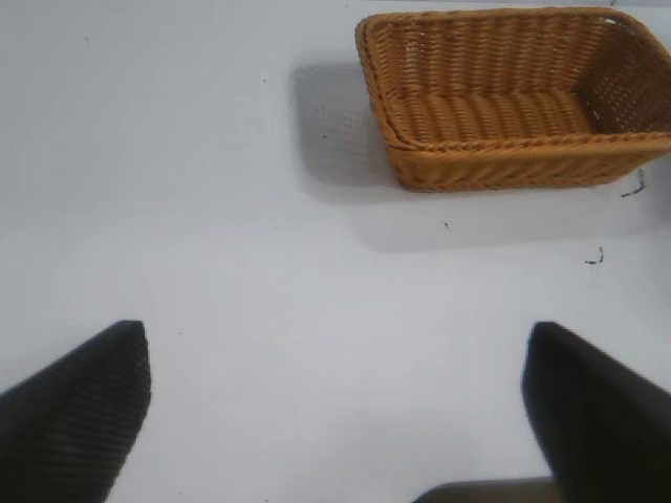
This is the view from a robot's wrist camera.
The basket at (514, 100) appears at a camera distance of 50.3 cm.
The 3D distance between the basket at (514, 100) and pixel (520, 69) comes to 2.7 cm.
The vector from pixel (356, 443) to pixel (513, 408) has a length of 10.1 cm.
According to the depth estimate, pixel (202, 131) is 46.0 cm from the camera.
